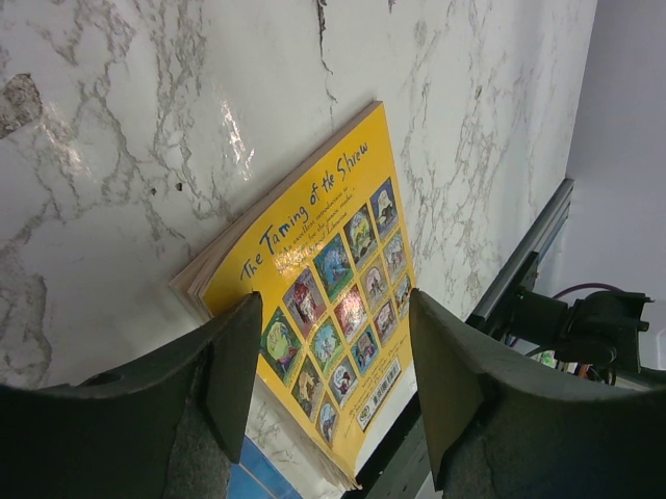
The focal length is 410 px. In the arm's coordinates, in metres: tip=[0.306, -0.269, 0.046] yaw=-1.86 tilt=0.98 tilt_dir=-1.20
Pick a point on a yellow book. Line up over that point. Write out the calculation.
Yellow book: at (319, 246)
Where the gripper would land: (281, 281)
Error right in the picture ≈ 0.027 m
Error up in the picture ≈ 0.007 m
Picture right, in the arm's axes = (cos(yaw), sin(yaw)) = (cos(-1.86), sin(-1.86)) = (-0.285, -0.958)
Picture up, in the arm's axes = (-sin(yaw), cos(yaw)) = (0.958, -0.285)
Move = error right × picture right + error up × picture up = 0.027 × (-0.285, -0.958) + 0.007 × (0.958, -0.285) = (-0.001, -0.028) m
Target = tip + move = (0.306, -0.269) + (-0.001, -0.028) = (0.305, -0.297) m
Distance to move = √((-0.001)² + (-0.028)²) = 0.028 m
Already lined up (within 0.02 m)? 0.028 ≥ 0.02, so no
